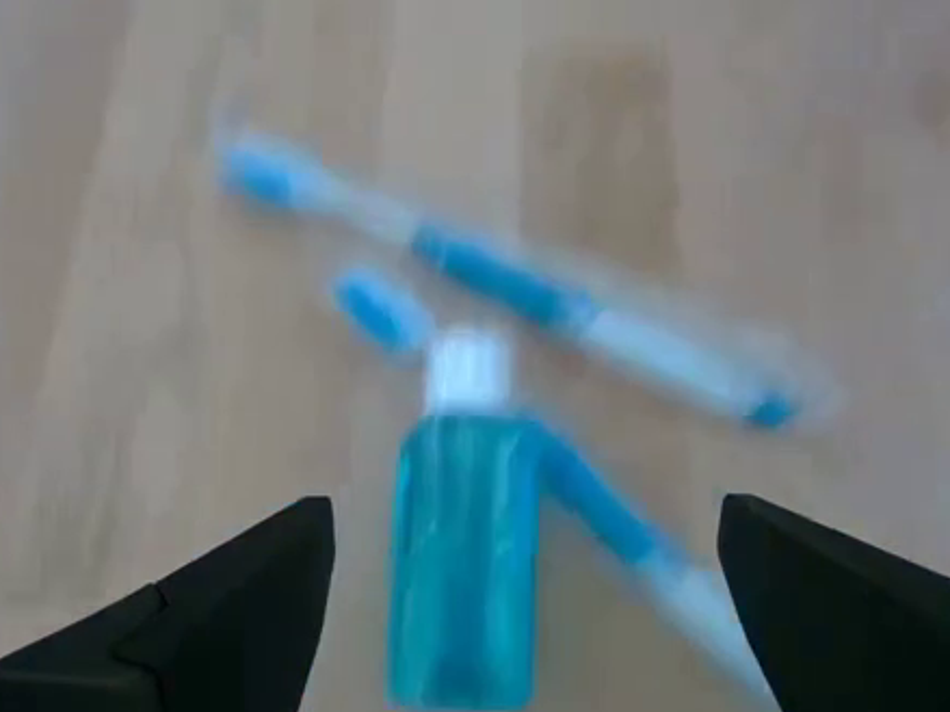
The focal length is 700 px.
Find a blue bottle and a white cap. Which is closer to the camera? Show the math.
Blue bottle: at (464, 539), depth: about 16.7 cm
White cap: at (468, 353), depth: about 19.6 cm
Depths: 16.7 < 19.6
Answer: blue bottle
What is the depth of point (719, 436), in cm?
18.9
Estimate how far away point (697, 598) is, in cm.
17.7
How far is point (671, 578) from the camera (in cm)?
17.9
